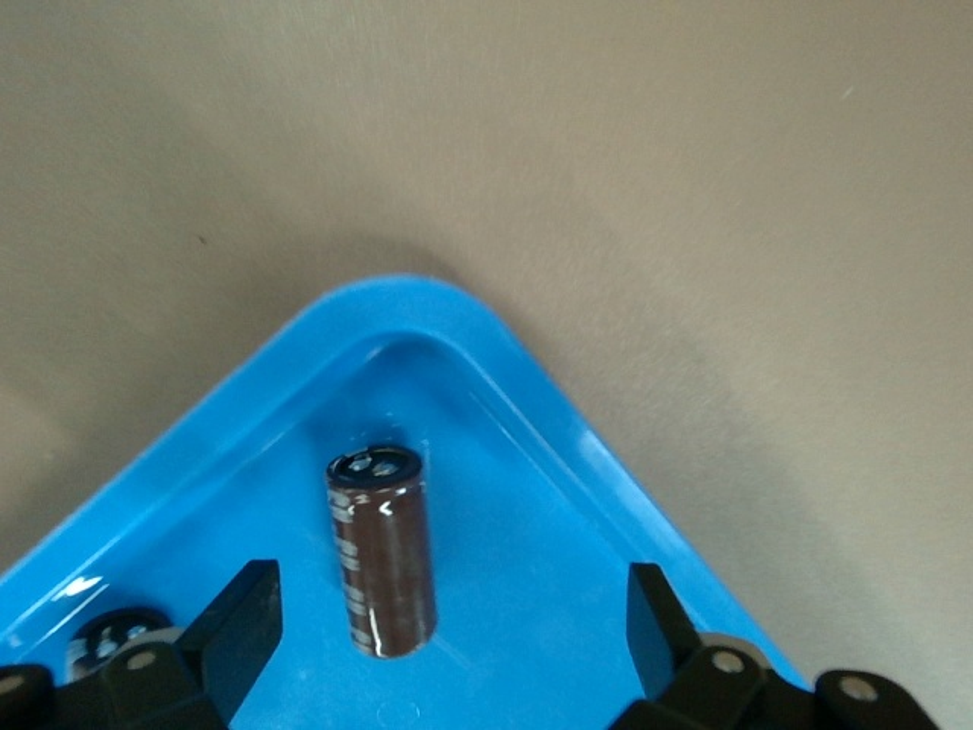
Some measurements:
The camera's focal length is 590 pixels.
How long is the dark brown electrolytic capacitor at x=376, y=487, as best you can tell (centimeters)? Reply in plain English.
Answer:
At its longest, the dark brown electrolytic capacitor at x=376, y=487 measures roughly 6.6 centimeters.
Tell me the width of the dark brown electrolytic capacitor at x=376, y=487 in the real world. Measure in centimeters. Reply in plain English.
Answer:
In reality, the dark brown electrolytic capacitor at x=376, y=487 is 2.7 centimeters wide.
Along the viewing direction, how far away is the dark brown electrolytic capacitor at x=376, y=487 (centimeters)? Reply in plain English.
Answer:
The dark brown electrolytic capacitor at x=376, y=487 lies at roughly 17.3 centimeters from the camera.
